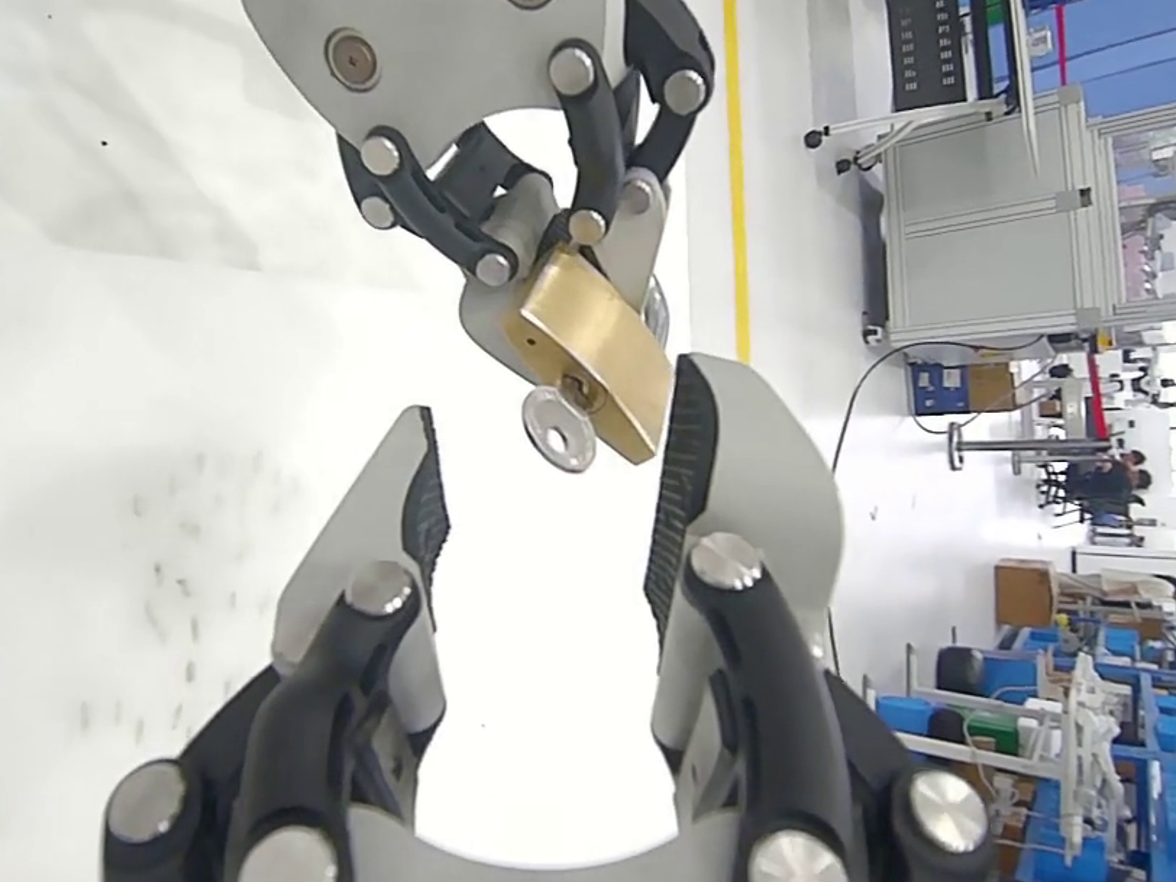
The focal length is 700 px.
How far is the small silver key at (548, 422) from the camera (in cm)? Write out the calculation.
Physical span ≈ 2.0 cm
Endpoints: (524, 398), (590, 464)
Apparent span = sqrt((590 - 524)^2 + (464 - 398)^2) = 93 px
Distance from the camera = focal length * physical span / apparent span = 700 * 2.0 / 93 = 15.1 cm
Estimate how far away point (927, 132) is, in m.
2.899
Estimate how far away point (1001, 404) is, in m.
3.279
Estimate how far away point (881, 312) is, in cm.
328.0
